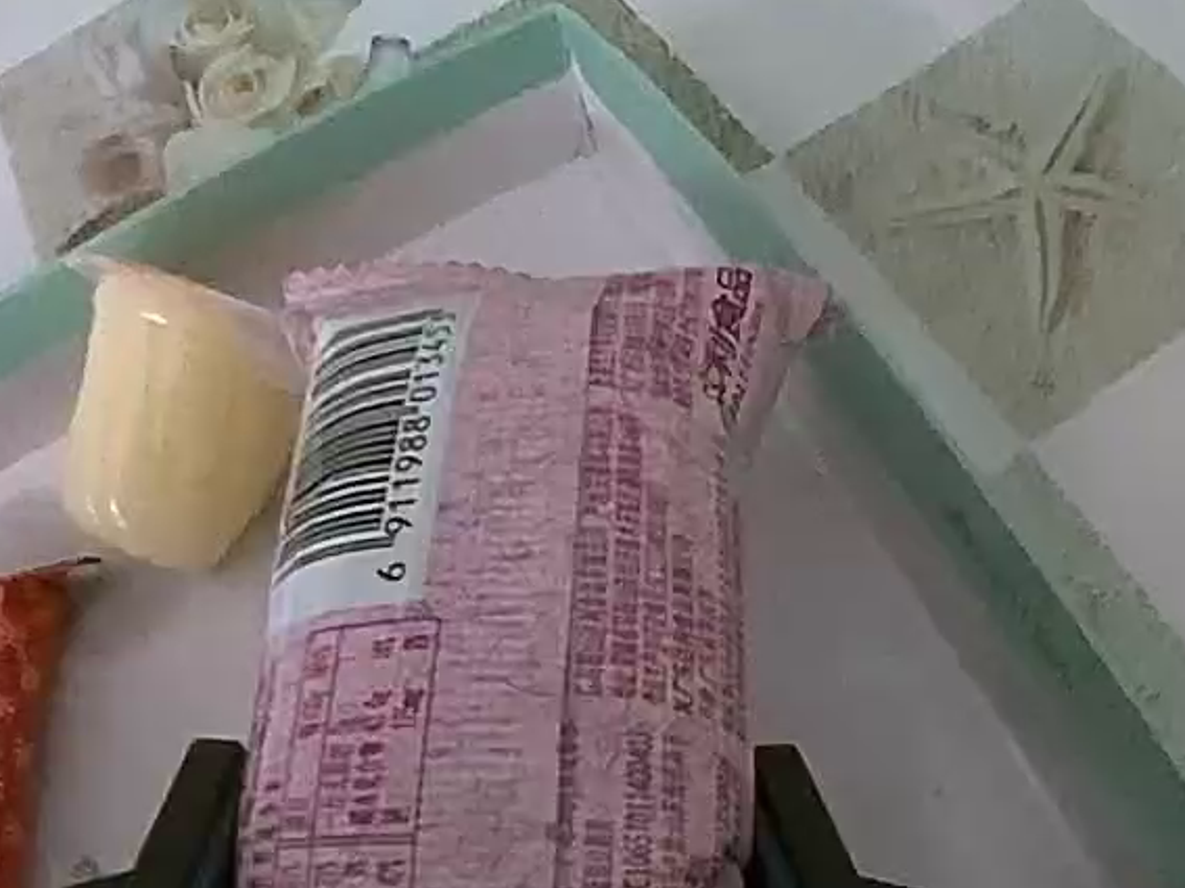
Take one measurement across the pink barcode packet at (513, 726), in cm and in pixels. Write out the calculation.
Physical span ≈ 4.2 cm
Edge pixels: (256, 719), (747, 734)
Span in pixels = √((747 − 256)² + (734 − 719)²) = 491 px
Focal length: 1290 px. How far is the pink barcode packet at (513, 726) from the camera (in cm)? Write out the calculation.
Distance from the camera = focal length × physical span ÷ span in pixels = 1290 × 4.2 ÷ 491 = 11.0 cm
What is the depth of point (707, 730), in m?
0.102
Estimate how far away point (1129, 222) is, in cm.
17.3
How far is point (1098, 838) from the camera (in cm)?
13.1
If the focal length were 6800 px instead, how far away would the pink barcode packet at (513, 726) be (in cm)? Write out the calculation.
Distance from the camera = focal length × physical span ÷ span in pixels = 6800 × 4.2 ÷ 491 = 58.2 cm
